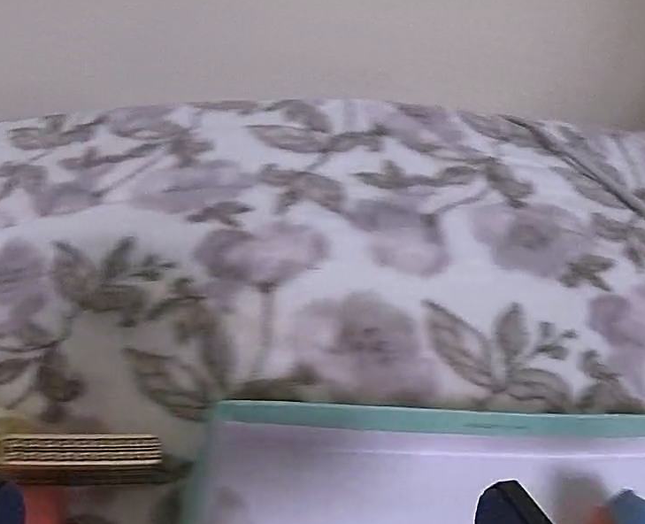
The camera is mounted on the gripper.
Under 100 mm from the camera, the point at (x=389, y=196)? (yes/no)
no
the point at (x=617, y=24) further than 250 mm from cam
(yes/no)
yes
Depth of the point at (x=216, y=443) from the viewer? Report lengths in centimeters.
20.7
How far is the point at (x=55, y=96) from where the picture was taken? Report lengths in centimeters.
41.5
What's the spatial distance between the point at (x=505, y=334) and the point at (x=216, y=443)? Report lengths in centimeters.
14.9
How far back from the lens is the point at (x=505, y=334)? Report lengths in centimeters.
26.0
